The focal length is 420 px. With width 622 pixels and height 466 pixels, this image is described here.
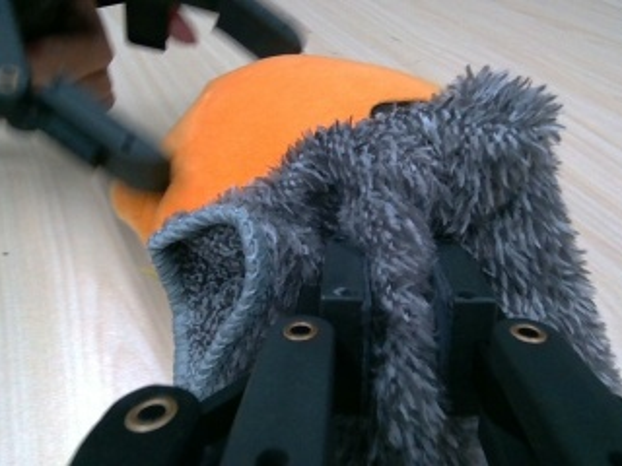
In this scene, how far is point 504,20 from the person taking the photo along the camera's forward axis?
388 mm

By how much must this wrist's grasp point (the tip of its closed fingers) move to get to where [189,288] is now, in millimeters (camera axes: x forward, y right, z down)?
(5, -51, 8)

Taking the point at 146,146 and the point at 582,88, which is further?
the point at 582,88

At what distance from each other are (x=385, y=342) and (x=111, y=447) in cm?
4.5

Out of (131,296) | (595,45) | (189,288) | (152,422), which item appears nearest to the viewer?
(152,422)

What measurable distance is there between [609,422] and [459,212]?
50mm

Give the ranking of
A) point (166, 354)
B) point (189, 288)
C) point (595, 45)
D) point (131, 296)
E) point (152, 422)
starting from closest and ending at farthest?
point (152, 422)
point (189, 288)
point (166, 354)
point (131, 296)
point (595, 45)

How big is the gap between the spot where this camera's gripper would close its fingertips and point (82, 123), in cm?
9.4

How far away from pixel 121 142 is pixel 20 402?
115 millimetres

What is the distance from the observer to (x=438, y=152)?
9.0 centimetres

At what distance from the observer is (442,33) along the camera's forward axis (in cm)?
37.4

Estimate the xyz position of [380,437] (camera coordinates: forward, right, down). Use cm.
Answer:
(7.3, 1.2, 3.6)

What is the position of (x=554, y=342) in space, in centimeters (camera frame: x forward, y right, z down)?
(6.3, 3.8, 1.7)

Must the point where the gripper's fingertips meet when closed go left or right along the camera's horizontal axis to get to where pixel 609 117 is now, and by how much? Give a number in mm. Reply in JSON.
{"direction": "right", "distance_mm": 187}

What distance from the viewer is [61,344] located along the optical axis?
18.6 centimetres

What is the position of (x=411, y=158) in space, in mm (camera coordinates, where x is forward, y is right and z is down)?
(90, 22, -16)

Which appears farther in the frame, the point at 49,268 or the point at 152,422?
the point at 49,268

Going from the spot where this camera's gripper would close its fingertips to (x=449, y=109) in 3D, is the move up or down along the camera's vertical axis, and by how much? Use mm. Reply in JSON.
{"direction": "up", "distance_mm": 34}

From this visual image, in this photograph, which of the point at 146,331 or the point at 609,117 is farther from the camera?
the point at 609,117

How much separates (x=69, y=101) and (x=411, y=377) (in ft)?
0.398

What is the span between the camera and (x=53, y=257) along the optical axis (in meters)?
0.220

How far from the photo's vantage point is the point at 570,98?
29.1 cm

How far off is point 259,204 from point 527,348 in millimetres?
63

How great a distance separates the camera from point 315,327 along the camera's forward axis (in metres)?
0.069

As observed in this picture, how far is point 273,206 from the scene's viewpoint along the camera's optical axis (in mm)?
98

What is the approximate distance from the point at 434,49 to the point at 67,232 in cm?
30.6

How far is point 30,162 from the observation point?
276mm
